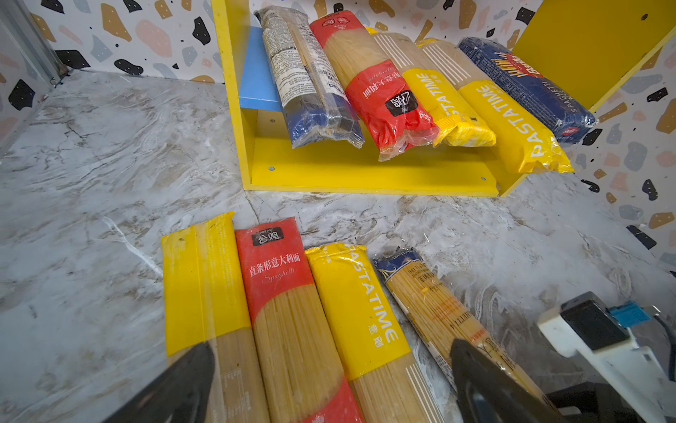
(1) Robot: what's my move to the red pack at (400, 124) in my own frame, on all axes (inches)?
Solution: 2.9 to the right; 2.5 up; 8.1 forward
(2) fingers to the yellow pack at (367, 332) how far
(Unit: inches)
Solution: 7.3
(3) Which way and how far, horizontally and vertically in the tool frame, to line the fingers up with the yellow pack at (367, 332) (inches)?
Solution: 1.6 to the right; 5.2 down
